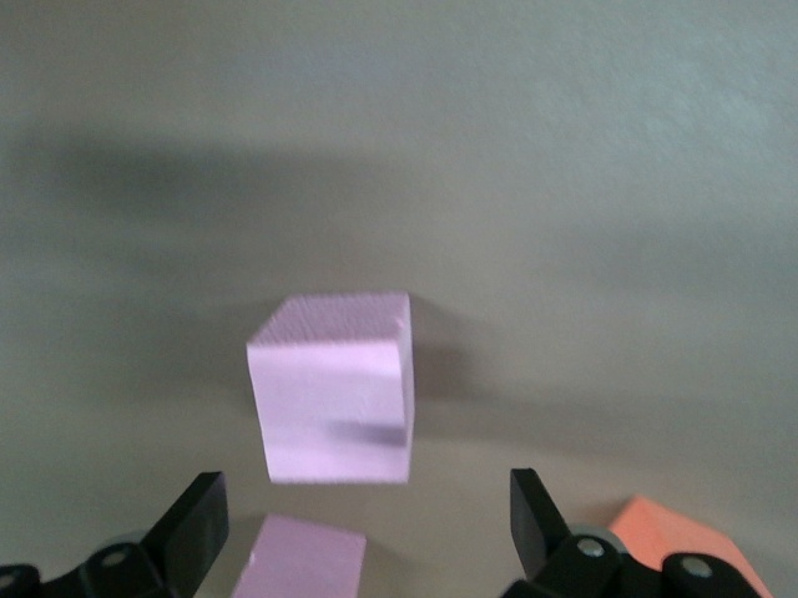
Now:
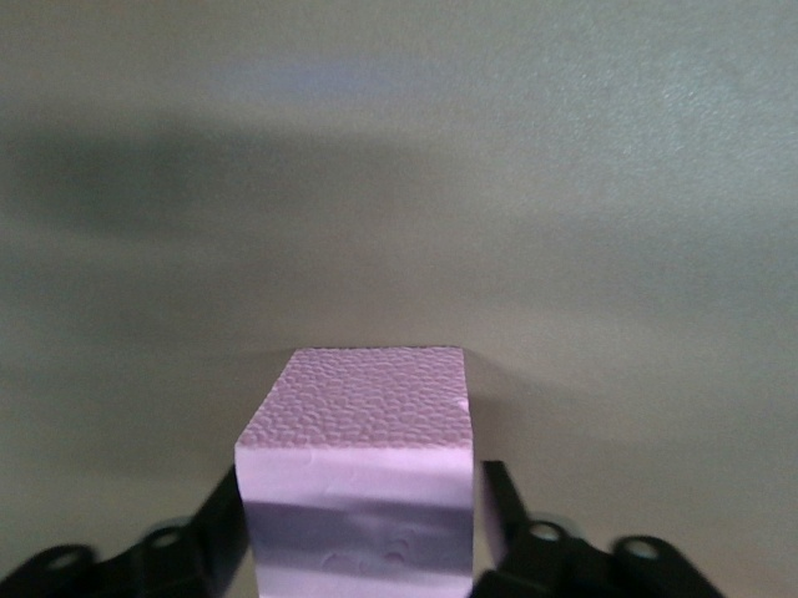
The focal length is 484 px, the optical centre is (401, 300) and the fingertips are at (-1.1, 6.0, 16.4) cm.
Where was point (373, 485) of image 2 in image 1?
[337, 369]
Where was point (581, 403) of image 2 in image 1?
[500, 334]
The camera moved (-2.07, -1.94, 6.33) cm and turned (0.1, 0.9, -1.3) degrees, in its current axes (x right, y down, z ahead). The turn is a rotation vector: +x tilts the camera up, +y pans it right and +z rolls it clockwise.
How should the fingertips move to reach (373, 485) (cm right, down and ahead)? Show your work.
Match in image 1: (337, 369)
Lens distortion: small
With the camera's turn undone = (337, 369) rotated by (-0.1, -0.9, 1.3) degrees = (328, 368)
Disparity in y = 368 - 485 = -117 px
Pixels from centre = 368 - 300 = 68 px
Depth = (focal length × move down - pixels from centre × move ahead) / disparity = (484 × (-1.94) - 68 × 6.33) / (-117) = (-938.96 - 430.44) / (-117) = -1369.4 / (-117) = 11.7 cm
Right of the camera = (x - centre x) × depth / focal length = (373 - 401) × 11.7 / 484 = -0.7 cm
Down from the camera = (y - centre y) × depth / focal length = (485 - 300) × 11.7 / 484 = 4.5 cm
From the fingertips = (right, down, depth) - fingertips = (-0.7, 4.5, 11.7) - (-1.1, 6.0, 16.4) = (0.4, -1.5, -4.7) cm
Between the fingers? no
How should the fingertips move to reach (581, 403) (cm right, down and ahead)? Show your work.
Match in image 1: (500, 334)
Lens distortion: small
With the camera's turn undone = (500, 334) rotated by (-0.1, -0.9, 1.3) degrees = (491, 337)
Disparity in x = 491 - 581 = -90 px
Pixels from centre = 491 - 401 = 90 px
Depth = (focal length × move right - pixels from centre × move ahead) / disparity = (484 × (-2.07) - 90 × 6.33) / (-90) = (-1001.88 - 569.7) / (-90) = -1571.58 / (-90) = 17.5 cm
Right of the camera = (x - centre x) × depth / focal length = (581 - 401) × 17.5 / 484 = 6.5 cm
Down from the camera = (y - centre y) × depth / focal length = (403 - 300) × 17.5 / 484 = 3.7 cm
From the fingertips = (right, down, depth) - fingertips = (6.5, 3.7, 17.5) - (-1.1, 6.0, 16.4) = (7.6, -2.3, 1.1) cm
Between the fingers? no
